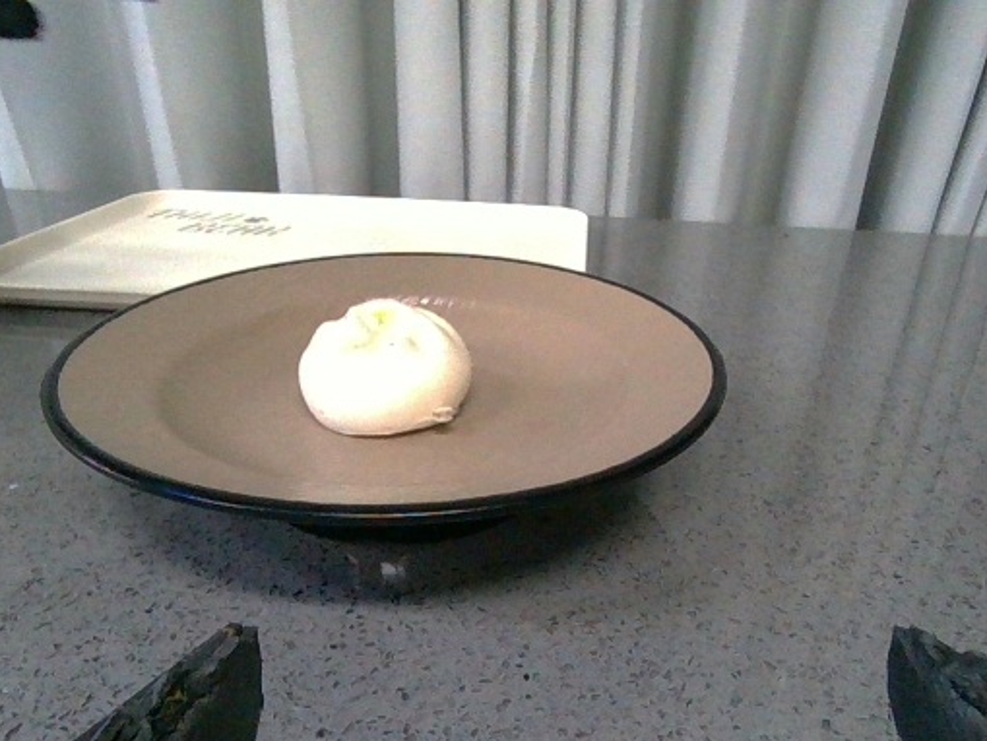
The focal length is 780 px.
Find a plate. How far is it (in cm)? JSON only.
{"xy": [177, 398], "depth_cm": 26.1}
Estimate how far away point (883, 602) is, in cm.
23.0
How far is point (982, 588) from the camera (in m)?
0.237
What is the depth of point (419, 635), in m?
0.213
